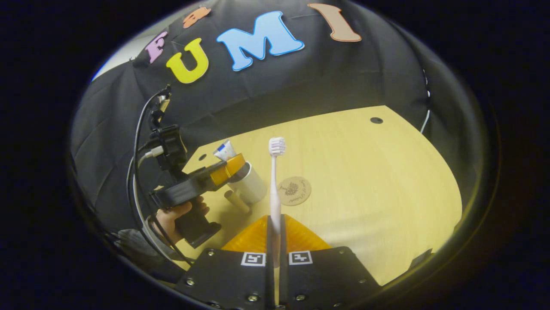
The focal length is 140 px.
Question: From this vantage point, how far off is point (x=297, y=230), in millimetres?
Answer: 107 millimetres, roughly.

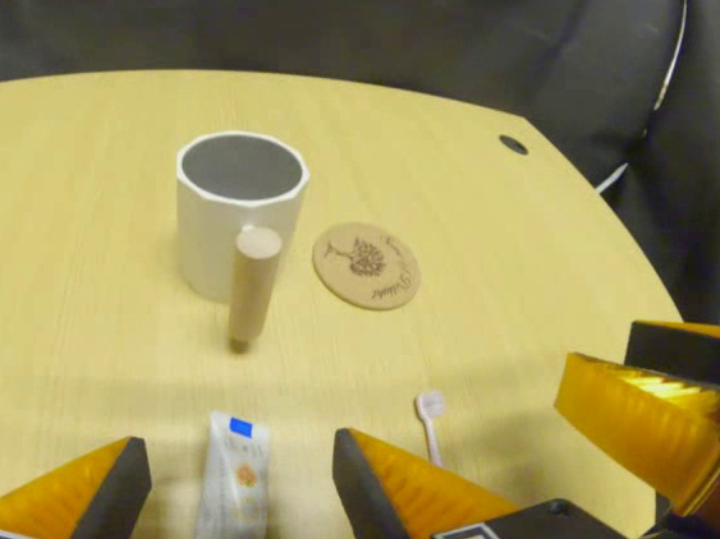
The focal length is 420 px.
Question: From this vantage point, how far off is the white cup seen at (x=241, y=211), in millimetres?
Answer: 181 millimetres, roughly.

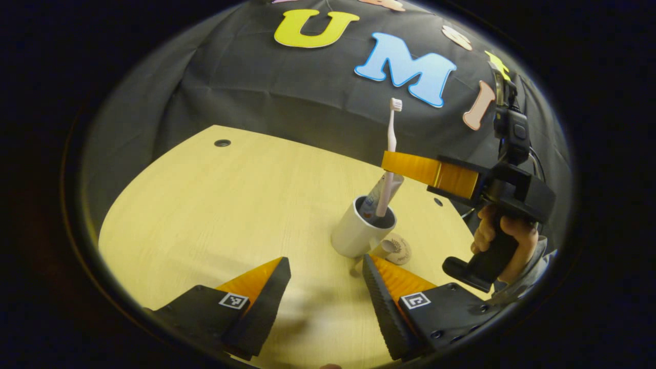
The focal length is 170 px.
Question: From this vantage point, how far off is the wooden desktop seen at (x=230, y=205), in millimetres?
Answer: 276 millimetres, roughly.

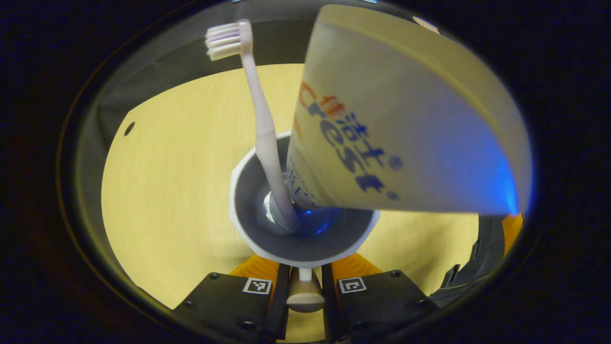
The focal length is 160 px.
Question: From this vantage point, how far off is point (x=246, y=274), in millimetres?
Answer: 71 millimetres, roughly.

